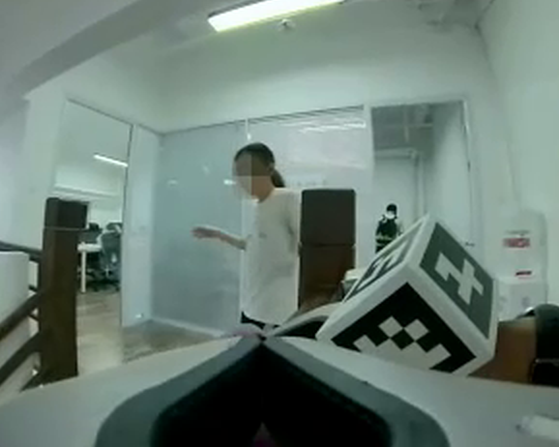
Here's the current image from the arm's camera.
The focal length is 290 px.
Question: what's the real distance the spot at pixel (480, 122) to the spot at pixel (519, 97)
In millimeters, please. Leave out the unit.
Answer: 436

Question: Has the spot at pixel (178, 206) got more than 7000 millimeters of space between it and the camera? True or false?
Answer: False

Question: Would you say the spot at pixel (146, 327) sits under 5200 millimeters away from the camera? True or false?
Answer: True

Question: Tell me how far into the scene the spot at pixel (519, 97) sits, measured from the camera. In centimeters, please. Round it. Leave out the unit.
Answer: 171

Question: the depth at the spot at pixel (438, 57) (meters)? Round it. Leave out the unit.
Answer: 2.24

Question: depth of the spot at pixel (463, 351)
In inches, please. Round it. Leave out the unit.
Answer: 5

